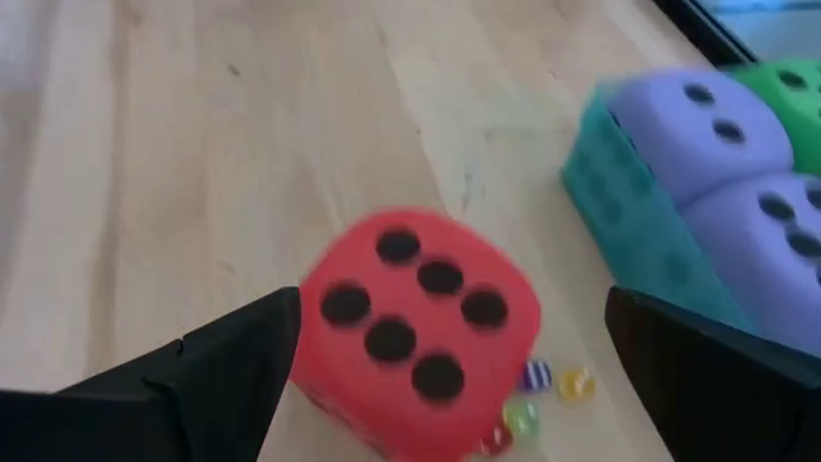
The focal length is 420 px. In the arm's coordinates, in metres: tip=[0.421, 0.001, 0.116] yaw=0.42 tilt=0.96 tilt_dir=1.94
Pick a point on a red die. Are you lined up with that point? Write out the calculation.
Red die: pixel (420, 303)
Spot straight below the gripper: (440, 344)
Gap right in the image ≈ -0.006 m
Gap up in the image ≈ 0.014 m
Image right, in the arm's axes = (cos(yaw), sin(yaw)) = (cos(0.42), sin(0.42)) = (0.913, 0.408)
Image up, in the arm's axes = (-sin(yaw), cos(yaw)) = (-0.408, 0.913)
Move = gap right × image right + gap up × image up = -0.006 × (0.913, 0.408) + 0.014 × (-0.408, 0.913) = (-0.011, 0.010) m
Target = tip + move = (0.421, 0.001) + (-0.011, 0.010) = (0.410, 0.011) m
Length of the move = √((-0.011)² + 0.010²) = 0.015 m
Lined up (within 0.02 m)? 0.015 < 0.02, so yes
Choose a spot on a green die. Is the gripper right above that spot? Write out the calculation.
Green die: pixel (785, 81)
Spot straight below the gripper: (440, 344)
Gap right in the image ≈ 0.210 m
Gap up in the image ≈ 0.166 m
Image right, in the arm's axes = (cos(yaw), sin(yaw)) = (cos(0.42), sin(0.42)) = (0.913, 0.408)
Image up, in the arm's axes = (-sin(yaw), cos(yaw)) = (-0.408, 0.913)
Move = gap right × image right + gap up × image up = 0.210 × (0.913, 0.408) + 0.166 × (-0.408, 0.913) = (0.124, 0.237) m
Target = tip + move = (0.421, 0.001) + (0.124, 0.237) = (0.545, 0.238) m
Length of the move = √(0.124² + 0.237²) = 0.267 m
Lined up (within 0.02 m)? 0.267 ≥ 0.02, so no
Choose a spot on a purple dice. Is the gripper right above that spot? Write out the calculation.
Purple dice: pixel (706, 132)
Spot straight below the gripper: (440, 344)
Gap right in the image ≈ 0.138 m
Gap up in the image ≈ 0.113 m
Image right, in the arm's axes = (cos(yaw), sin(yaw)) = (cos(0.42), sin(0.42)) = (0.913, 0.408)
Image up, in the arm's axes = (-sin(yaw), cos(yaw)) = (-0.408, 0.913)
Move = gap right × image right + gap up × image up = 0.138 × (0.913, 0.408) + 0.113 × (-0.408, 0.913) = (0.080, 0.159) m
Target = tip + move = (0.421, 0.001) + (0.080, 0.159) = (0.501, 0.160) m
Length of the move = √(0.080² + 0.159²) = 0.178 m
Lined up (within 0.02 m)? 0.178 ≥ 0.02, so no
